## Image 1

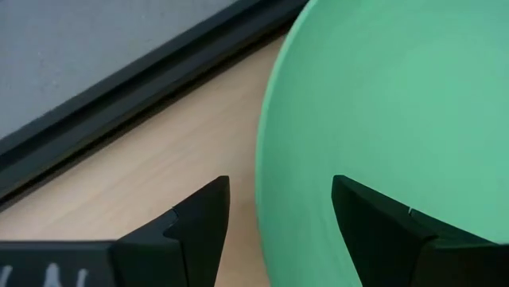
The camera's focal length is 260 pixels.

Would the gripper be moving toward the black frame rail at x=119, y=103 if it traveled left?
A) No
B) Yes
B
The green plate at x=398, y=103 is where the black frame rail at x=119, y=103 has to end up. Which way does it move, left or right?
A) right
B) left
A
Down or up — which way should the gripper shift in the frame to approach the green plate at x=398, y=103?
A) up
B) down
A
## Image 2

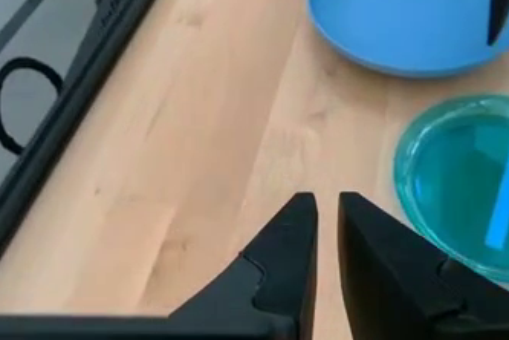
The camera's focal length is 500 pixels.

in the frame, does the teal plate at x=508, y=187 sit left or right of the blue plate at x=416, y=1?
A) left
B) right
B
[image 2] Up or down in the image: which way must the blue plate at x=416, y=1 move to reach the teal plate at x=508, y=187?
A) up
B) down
B
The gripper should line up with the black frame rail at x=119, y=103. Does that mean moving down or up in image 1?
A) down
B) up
B
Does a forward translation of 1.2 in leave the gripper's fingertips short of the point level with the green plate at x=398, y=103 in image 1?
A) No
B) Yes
B
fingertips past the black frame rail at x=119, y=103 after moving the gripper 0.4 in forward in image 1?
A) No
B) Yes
A
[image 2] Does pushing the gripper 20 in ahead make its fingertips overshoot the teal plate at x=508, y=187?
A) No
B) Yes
B
